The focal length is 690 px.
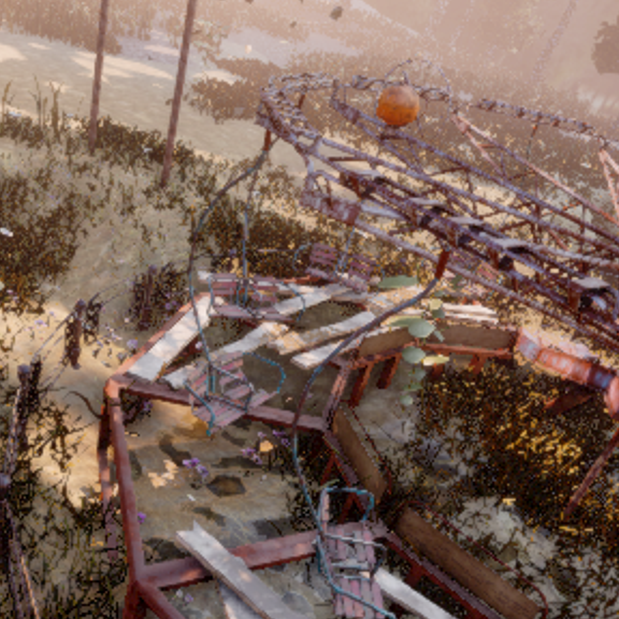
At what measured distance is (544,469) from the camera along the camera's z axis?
32.1ft

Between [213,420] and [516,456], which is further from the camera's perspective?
[516,456]

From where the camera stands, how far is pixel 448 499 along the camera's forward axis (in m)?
8.95

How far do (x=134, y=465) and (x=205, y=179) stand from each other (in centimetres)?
934

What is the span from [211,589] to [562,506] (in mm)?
4745

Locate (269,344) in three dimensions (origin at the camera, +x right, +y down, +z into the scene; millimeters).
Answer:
(-589, 552, 9797)

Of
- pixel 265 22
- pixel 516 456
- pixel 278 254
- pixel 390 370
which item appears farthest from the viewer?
pixel 265 22

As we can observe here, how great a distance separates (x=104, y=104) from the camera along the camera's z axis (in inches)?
838

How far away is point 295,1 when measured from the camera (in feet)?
271

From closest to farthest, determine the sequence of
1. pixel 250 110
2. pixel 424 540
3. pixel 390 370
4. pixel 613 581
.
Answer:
pixel 424 540, pixel 613 581, pixel 390 370, pixel 250 110

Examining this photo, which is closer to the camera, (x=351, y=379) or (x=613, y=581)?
(x=613, y=581)

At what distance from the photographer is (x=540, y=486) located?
9175 millimetres

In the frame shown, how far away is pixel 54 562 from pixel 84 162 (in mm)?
10455

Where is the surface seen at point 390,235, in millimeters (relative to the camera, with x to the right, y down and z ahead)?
(582, -506, 5597)

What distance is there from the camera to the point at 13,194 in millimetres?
14040

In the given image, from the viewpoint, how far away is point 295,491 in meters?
8.26

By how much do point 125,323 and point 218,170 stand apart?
8.32m

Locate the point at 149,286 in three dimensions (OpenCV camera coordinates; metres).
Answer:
(-2.63, -0.31, 11.27)

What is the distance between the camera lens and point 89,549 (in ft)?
22.0

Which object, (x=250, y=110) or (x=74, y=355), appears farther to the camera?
(x=250, y=110)

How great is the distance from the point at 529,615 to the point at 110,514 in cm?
437

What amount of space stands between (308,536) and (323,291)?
597 centimetres

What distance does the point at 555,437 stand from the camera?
1021cm
